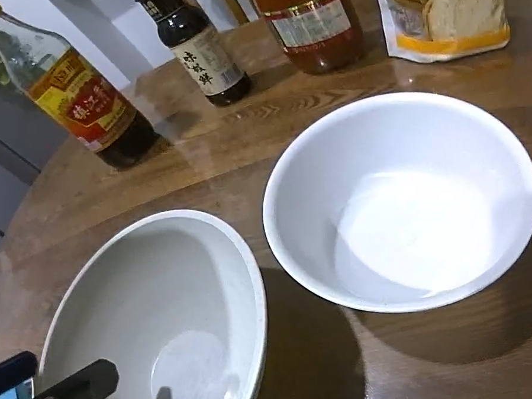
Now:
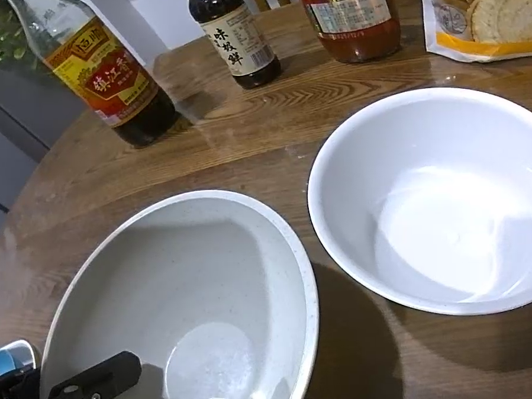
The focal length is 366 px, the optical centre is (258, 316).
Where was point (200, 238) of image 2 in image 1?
[172, 255]
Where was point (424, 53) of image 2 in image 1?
[386, 58]
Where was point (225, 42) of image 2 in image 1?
[194, 64]
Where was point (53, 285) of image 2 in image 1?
[48, 304]
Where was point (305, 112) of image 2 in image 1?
[273, 126]
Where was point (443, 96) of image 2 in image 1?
[391, 101]
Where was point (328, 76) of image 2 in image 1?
[294, 88]
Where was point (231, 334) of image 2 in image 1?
[207, 342]
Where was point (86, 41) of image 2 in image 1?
[63, 72]
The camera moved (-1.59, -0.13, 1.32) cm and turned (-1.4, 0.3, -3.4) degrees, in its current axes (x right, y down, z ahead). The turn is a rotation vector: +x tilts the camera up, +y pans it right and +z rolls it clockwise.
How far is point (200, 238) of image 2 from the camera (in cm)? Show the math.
Same point in image 1: (172, 255)
Lens distortion: small
With the camera's turn undone = (172, 255) rotated by (1.4, -0.3, 3.4) degrees = (174, 241)
Disparity in x = 174 − 200 = -26 px
Pixels from centre = 174 − 258 = -84 px
Depth = (focal length × move right − pixels from centre × move ahead) ÷ disparity = (366 × (-1.59) − (-84) × 1.32) ÷ (-26) = (-581.94 − (-110.88)) ÷ (-26) = -471.06 ÷ (-26) = 18.1 cm
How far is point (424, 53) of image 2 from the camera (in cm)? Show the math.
Same point in image 1: (386, 58)
Lens distortion: too large to triangulate
Depth ≈ 21.6 cm
